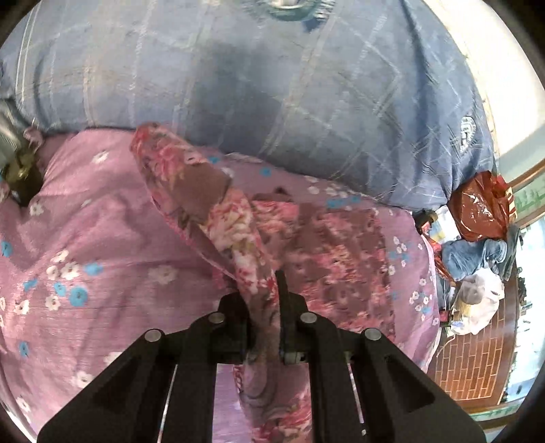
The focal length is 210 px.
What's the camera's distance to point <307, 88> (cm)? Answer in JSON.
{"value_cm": 26.5}

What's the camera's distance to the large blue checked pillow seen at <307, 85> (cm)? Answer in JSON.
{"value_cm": 26.1}

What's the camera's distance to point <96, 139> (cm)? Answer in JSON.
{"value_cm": 21.1}

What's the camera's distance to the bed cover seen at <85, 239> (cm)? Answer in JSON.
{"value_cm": 17.3}

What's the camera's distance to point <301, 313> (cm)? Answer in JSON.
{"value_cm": 8.0}

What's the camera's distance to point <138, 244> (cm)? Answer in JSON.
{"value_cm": 20.2}

